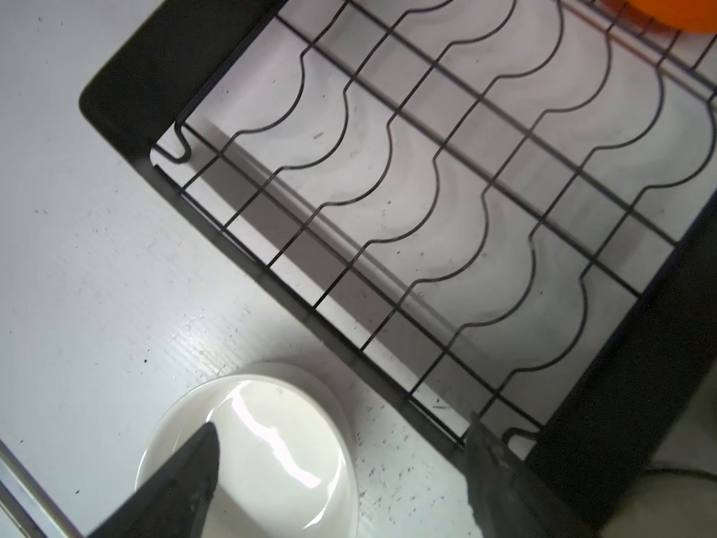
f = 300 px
which nearer pixel [189, 66] vs pixel [256, 119] - pixel [189, 66]
point-to-point distance pixel [256, 119]–pixel [152, 420] - 200 millimetres
distance from camera to pixel [152, 420] - 192 millimetres
